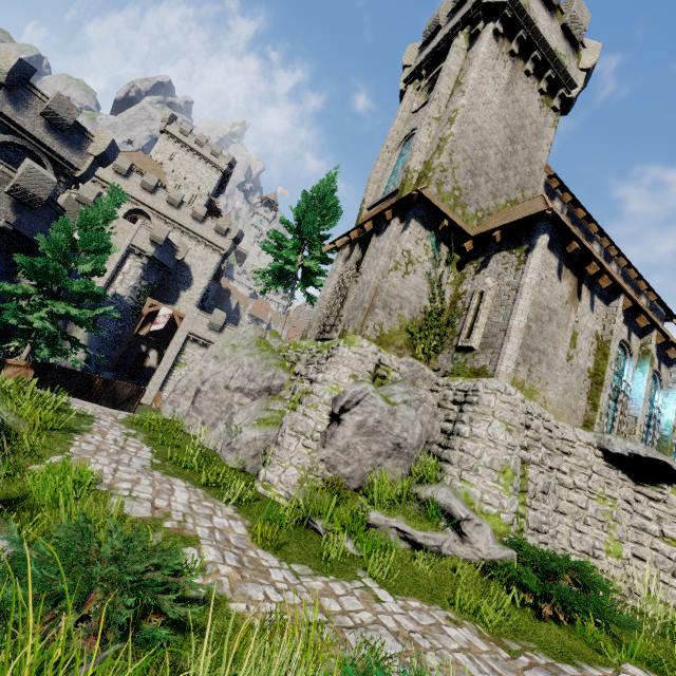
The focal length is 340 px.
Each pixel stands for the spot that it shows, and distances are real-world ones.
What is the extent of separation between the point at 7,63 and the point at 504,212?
1089 inches

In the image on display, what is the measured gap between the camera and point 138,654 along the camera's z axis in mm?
2336

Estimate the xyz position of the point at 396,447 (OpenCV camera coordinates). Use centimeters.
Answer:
(147, 274, 848)

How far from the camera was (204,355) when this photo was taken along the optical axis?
17.2m

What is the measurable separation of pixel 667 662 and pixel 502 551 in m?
2.54

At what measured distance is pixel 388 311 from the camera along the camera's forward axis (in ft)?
38.9

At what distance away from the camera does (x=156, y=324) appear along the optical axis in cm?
3506

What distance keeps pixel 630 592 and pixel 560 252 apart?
10.1m

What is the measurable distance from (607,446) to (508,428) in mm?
4452

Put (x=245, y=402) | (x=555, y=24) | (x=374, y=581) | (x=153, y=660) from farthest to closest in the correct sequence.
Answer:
(x=555, y=24) → (x=245, y=402) → (x=374, y=581) → (x=153, y=660)

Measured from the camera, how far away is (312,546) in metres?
6.44

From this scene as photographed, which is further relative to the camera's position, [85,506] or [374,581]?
[374,581]

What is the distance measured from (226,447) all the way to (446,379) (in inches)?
287

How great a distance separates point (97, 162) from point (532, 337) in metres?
28.8

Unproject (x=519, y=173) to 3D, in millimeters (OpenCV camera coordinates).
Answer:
(8382, -7600, 15641)

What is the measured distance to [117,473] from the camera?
624 centimetres

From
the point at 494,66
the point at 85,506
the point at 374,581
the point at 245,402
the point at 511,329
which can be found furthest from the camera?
the point at 494,66

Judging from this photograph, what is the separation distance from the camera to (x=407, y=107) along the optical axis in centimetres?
1839

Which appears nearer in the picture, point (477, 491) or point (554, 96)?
point (477, 491)

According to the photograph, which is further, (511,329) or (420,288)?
(420,288)

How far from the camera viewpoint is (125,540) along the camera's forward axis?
393 cm

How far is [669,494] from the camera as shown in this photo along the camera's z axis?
32.6ft

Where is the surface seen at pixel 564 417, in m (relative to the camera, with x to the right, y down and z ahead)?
(7.70, 2.71, 11.48)
